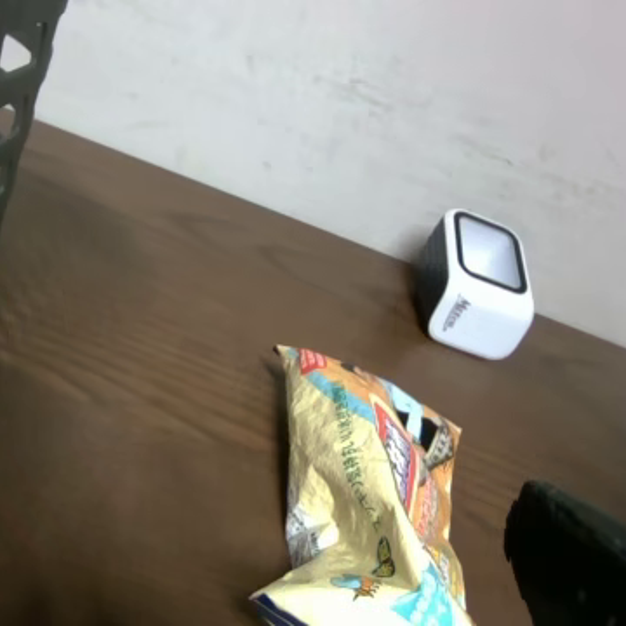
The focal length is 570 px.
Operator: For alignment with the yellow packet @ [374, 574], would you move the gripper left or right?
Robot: Right
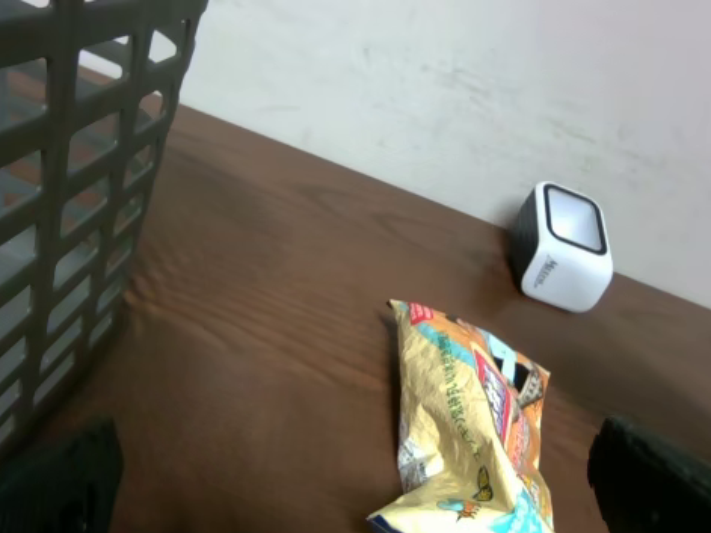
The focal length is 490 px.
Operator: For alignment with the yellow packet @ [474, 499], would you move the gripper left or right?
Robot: Right
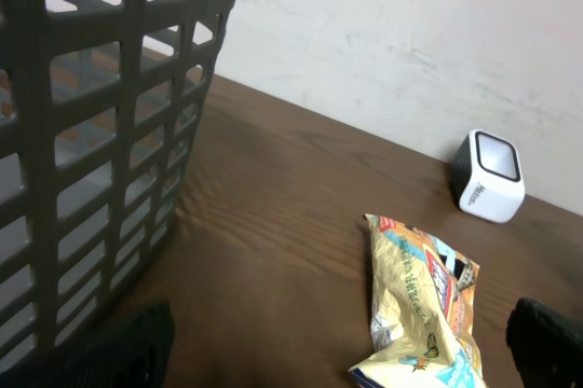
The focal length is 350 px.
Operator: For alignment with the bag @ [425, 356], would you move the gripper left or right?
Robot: Right
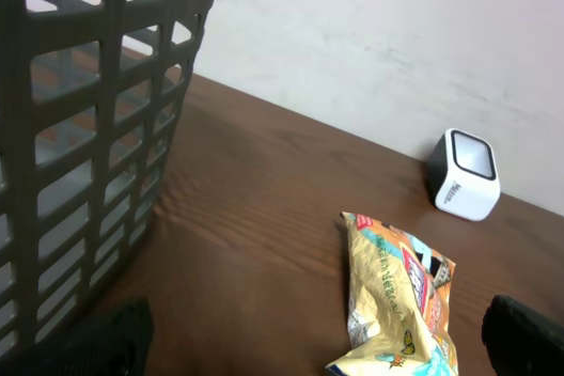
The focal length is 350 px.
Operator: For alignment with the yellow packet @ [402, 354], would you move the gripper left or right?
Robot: Right
